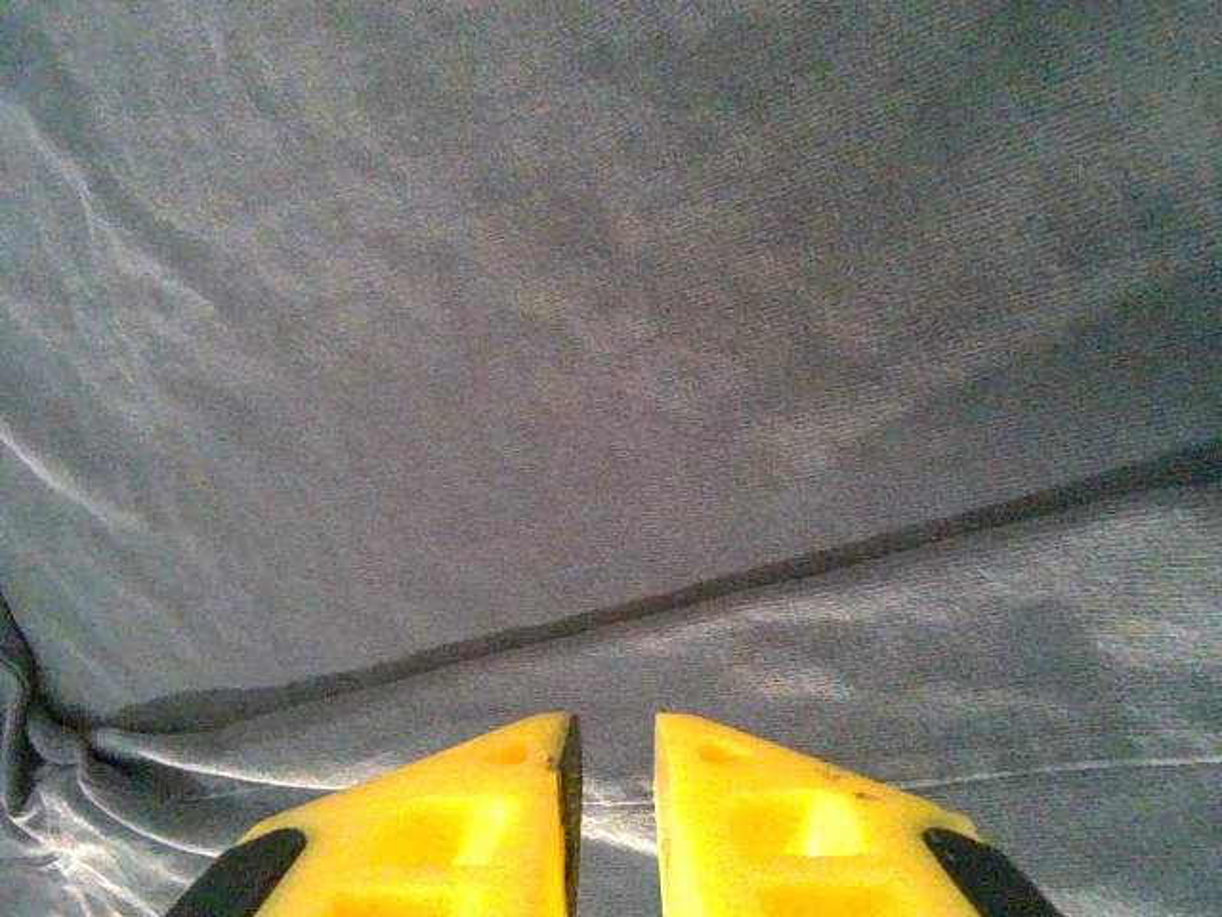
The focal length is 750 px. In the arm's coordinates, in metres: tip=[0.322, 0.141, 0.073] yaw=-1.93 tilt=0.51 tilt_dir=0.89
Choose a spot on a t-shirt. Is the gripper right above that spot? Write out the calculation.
T-shirt: pixel (575, 344)
Where the gripper would land: (765, 562)
Error right in the picture ~ -0.041 m
Error up in the picture ~ 0.040 m
Picture right, in the arm's axes = (cos(yaw), sin(yaw)) = (cos(-1.93), sin(-1.93)) = (-0.352, -0.936)
Picture up, in the arm's axes = (-sin(yaw), cos(yaw)) = (0.936, -0.352)
Move = error right * picture right + error up * picture up = -0.041 * (-0.352, -0.936) + 0.040 * (0.936, -0.352) = (0.052, 0.024) m
New position = tip + move = (0.322, 0.141) + (0.052, 0.024) = (0.374, 0.165) m
Length of the move = sqrt(0.052**2 + 0.024**2) = 0.057 m
Lined up (within 0.02 m)? 0.057 >= 0.02, so no
